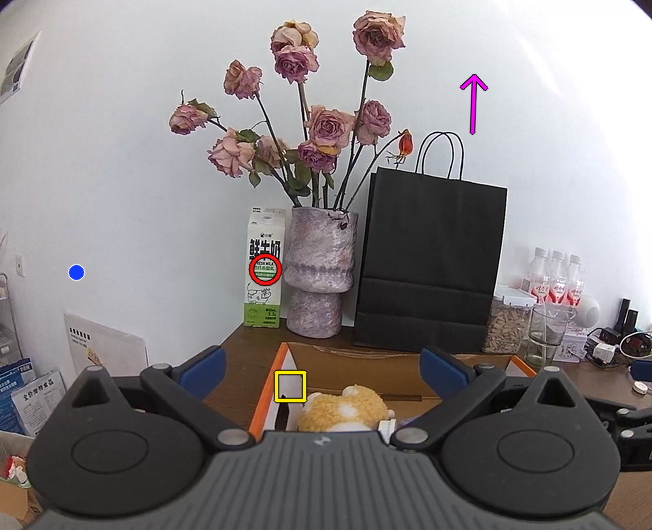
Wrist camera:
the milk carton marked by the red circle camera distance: 22.5 inches
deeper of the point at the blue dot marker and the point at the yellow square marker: the point at the blue dot marker
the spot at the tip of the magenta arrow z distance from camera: 21.0 inches
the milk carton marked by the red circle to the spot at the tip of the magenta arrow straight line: 25.2 inches
